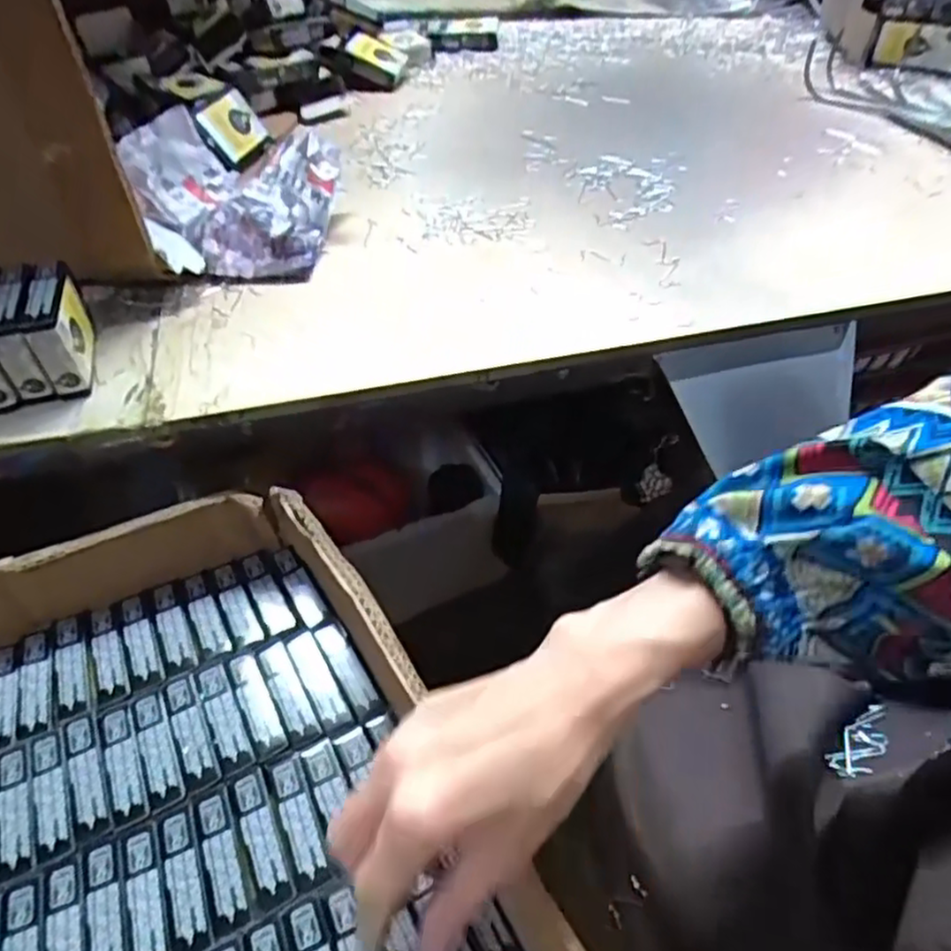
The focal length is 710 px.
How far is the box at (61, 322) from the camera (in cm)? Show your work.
Endpoints: (34, 268), (87, 394)
True span ≈ 8.6 cm
Apparent span = √((87 - 34)² + (394 - 268)²) = 137 px
Distance from the camera = focal length × true span / apparent span = 710 × 8.6 / 137 = 44.6 cm
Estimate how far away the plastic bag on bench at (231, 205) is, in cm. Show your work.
Endpoints: (120, 163), (340, 163)
True span ≈ 17.4 cm
Apparent span = 340 - 120 = 220 px
Distance from the camera = focal length × true span / apparent span = 710 × 17.4 / 220 = 56.2 cm
